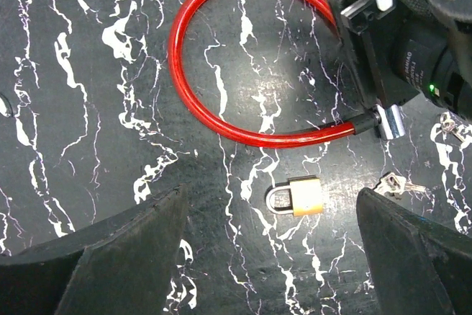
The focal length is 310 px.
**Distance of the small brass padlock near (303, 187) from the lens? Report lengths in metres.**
0.319

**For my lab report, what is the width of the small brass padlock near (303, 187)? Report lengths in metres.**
0.038

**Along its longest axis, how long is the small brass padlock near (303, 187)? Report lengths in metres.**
0.058

